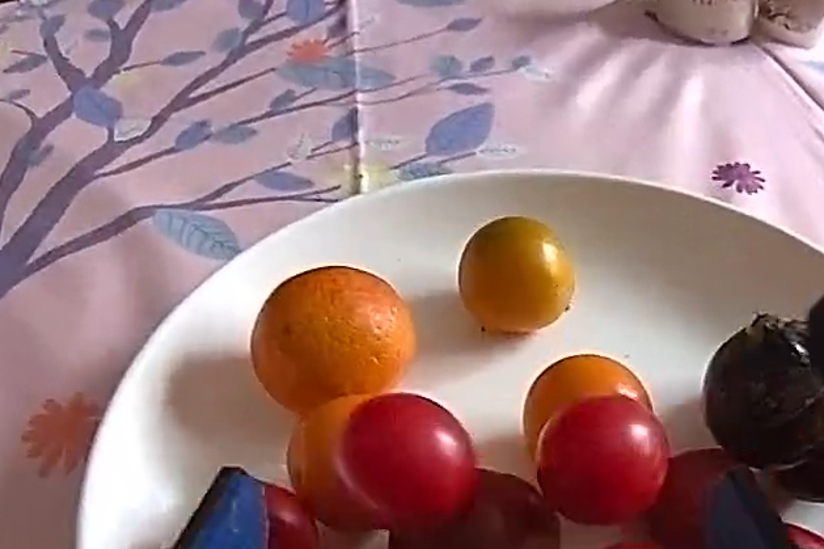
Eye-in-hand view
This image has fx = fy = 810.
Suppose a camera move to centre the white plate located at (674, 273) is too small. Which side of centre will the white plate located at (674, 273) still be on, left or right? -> right
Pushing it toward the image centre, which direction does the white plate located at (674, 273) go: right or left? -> left
